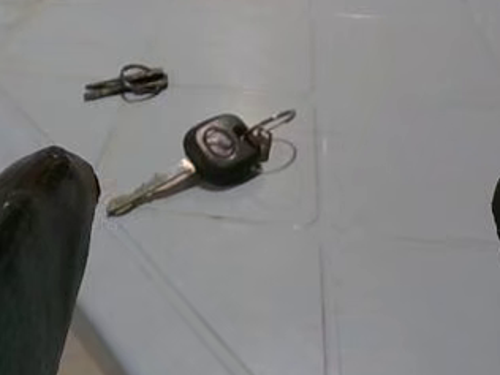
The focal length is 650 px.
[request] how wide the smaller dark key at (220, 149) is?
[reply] 1.2 inches
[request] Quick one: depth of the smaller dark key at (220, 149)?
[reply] 12.1 inches
